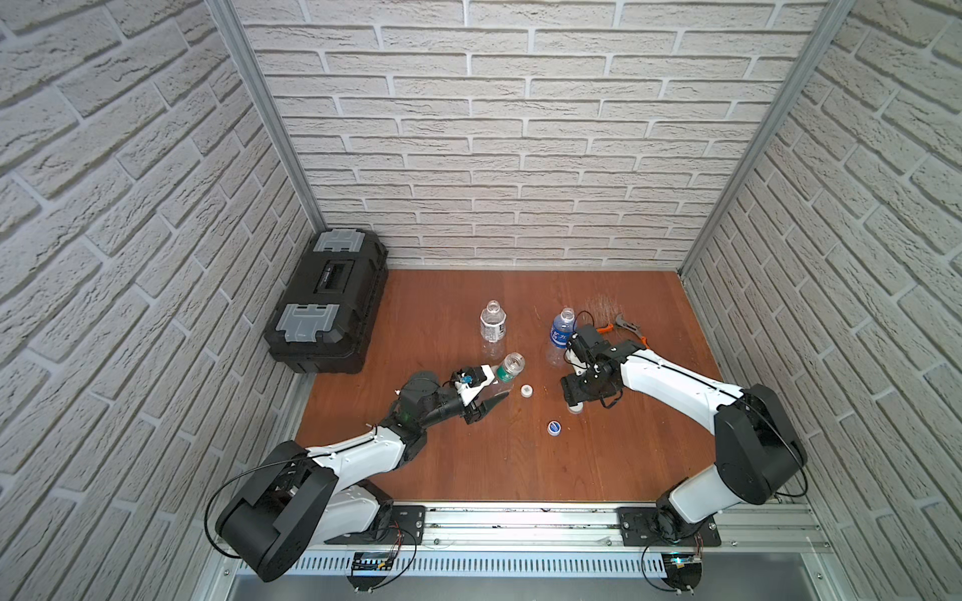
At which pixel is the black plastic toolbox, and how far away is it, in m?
(323, 320), 0.869 m
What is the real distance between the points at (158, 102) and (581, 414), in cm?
102.3
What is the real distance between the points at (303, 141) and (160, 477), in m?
0.785
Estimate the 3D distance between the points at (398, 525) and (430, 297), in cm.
62.7
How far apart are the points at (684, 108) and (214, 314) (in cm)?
113.2
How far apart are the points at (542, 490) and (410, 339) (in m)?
0.520
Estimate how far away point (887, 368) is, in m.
0.621
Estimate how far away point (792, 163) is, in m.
0.827
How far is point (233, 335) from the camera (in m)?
0.770
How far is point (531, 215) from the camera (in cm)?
111.7
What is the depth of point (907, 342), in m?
0.589
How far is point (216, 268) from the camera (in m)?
0.720
